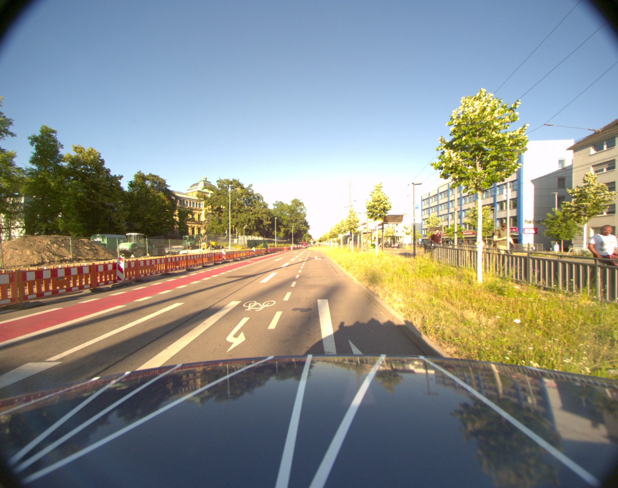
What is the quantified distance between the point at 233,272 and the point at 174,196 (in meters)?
69.3

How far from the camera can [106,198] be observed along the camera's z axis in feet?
120

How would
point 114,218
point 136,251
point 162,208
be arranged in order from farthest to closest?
1. point 162,208
2. point 114,218
3. point 136,251

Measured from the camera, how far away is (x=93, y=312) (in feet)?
19.6

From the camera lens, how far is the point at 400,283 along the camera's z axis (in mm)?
7679

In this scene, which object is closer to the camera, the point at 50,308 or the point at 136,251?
the point at 50,308

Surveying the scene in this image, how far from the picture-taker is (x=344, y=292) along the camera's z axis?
725cm

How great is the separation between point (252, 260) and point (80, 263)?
13.2 metres

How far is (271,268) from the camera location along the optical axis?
15133 millimetres

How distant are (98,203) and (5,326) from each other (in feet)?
140

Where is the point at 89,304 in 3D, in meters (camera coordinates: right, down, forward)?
(-7.09, 1.86, 6.96)

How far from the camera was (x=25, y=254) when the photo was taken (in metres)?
14.3

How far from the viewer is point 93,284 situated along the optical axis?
1038 centimetres

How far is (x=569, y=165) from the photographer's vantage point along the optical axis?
3827 cm

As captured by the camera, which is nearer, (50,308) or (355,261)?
(50,308)

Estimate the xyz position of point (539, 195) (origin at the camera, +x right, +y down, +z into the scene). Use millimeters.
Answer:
(40692, -8965, 38520)

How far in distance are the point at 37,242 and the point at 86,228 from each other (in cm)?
2639

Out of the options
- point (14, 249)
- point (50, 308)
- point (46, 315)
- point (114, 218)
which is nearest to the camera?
point (46, 315)

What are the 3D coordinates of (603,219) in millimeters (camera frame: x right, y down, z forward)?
(37507, -3399, 27731)

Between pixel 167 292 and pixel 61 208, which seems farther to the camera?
pixel 61 208

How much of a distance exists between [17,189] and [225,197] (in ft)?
129

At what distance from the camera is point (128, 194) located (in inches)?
1604

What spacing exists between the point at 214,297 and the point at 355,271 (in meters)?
6.65
